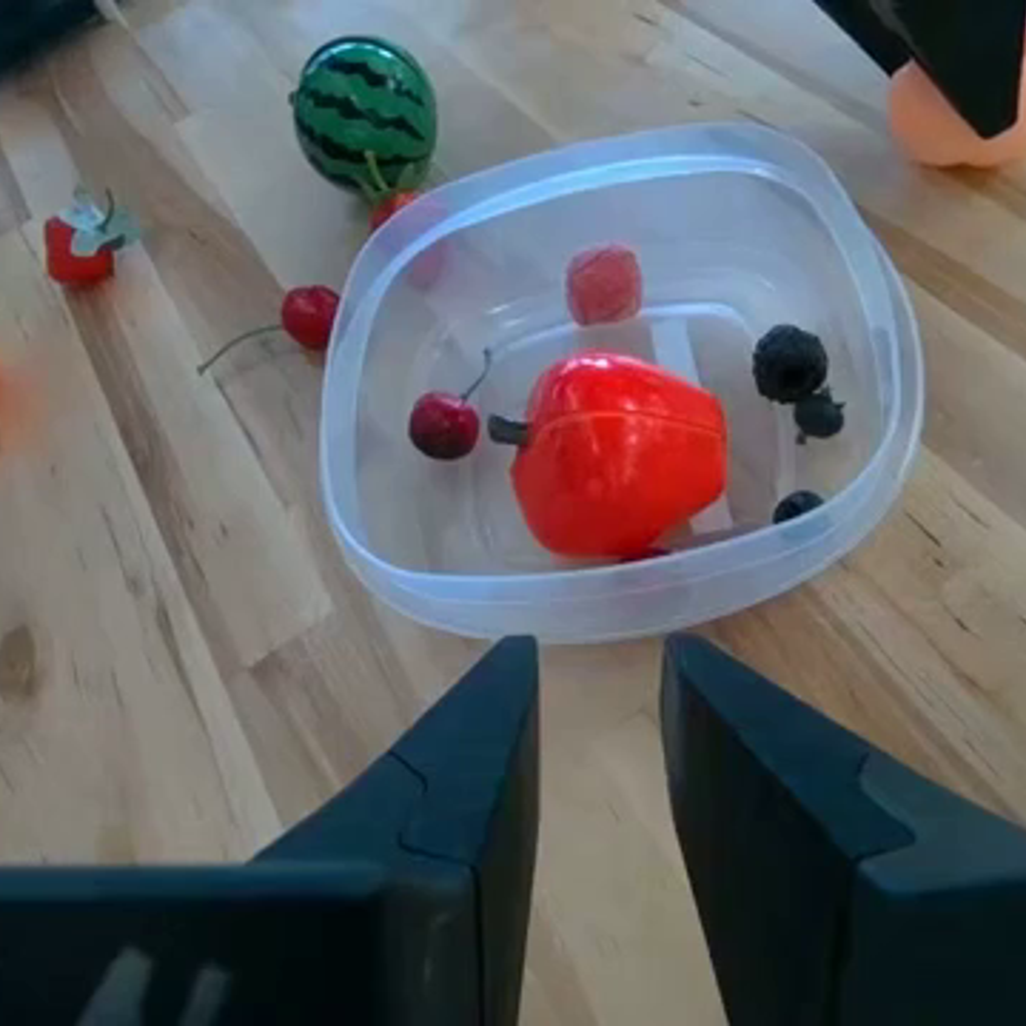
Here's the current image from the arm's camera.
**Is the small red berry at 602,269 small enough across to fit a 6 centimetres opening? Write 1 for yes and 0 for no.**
1

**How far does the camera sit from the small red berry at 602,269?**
33.9 centimetres

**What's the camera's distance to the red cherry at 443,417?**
31.8 centimetres

